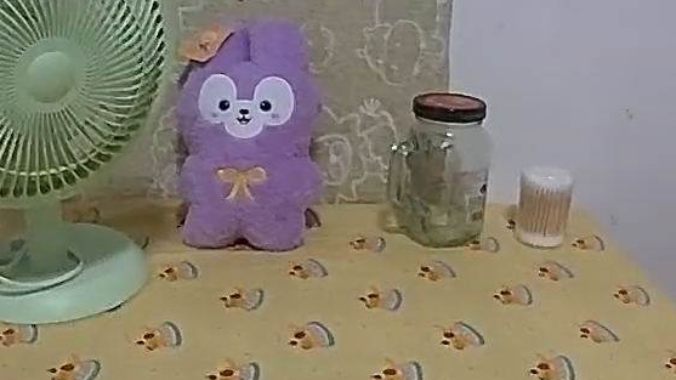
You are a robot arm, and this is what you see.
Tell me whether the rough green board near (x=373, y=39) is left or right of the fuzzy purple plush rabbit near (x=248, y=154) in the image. right
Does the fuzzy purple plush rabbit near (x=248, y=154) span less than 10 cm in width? no
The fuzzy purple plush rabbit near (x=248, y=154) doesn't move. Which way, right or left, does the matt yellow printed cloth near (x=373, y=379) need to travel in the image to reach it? left
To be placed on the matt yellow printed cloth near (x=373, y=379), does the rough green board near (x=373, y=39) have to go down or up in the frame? down
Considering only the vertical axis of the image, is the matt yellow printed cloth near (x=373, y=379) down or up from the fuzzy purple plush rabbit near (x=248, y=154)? down
